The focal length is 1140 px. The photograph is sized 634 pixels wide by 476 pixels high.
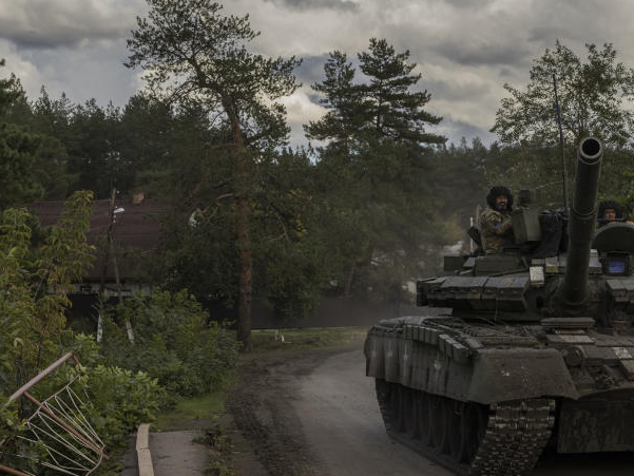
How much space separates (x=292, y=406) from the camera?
17.9m

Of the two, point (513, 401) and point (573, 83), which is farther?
point (573, 83)

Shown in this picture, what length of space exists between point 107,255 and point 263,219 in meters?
4.32

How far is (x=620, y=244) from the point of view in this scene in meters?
11.8

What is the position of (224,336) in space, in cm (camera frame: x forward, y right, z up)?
(2611, -211, -224)

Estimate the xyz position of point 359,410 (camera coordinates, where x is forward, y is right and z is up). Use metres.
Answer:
(17.52, 0.65, -2.63)

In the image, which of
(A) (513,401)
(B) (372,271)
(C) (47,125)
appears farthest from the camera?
(C) (47,125)

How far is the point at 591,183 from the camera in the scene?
9.39 m

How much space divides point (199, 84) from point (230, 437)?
1750 cm

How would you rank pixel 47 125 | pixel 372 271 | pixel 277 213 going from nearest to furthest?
pixel 277 213, pixel 372 271, pixel 47 125

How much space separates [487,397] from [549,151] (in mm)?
26249

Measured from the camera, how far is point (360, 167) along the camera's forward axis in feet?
182

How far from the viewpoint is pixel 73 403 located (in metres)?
12.0

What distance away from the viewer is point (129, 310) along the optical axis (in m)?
23.2

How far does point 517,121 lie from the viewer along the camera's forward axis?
112 feet

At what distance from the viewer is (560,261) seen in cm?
1149

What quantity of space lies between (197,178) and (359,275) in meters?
25.1

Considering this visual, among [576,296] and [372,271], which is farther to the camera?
[372,271]

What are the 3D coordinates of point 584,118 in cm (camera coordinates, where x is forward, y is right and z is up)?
(3376, 796, 354)

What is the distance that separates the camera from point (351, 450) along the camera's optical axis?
1302cm

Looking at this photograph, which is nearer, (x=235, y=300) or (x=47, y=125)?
(x=235, y=300)

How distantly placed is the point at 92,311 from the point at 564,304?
24435 mm

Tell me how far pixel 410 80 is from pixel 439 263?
30.8 ft
